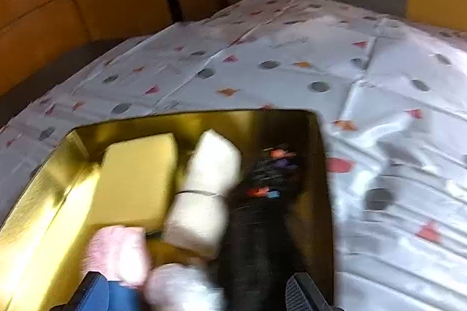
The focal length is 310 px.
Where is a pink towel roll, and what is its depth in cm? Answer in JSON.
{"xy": [119, 260], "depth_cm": 20.9}
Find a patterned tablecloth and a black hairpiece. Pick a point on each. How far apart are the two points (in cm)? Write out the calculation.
Patterned tablecloth: pixel (399, 105), depth ≈ 31.6 cm
Black hairpiece: pixel (259, 240), depth ≈ 18.7 cm
Gap in the image plane ≈ 25.9 cm
Depth gap = 31.6 - 18.7 = 12.9 cm
Total distance = √(gap in the image plane² + depth gap²) = √(25.9² + 12.9²) = 28.9 cm
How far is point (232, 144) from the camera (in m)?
0.300
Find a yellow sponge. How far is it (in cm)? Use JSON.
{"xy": [139, 180], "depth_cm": 26.4}
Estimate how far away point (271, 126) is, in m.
0.275
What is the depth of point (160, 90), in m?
0.447
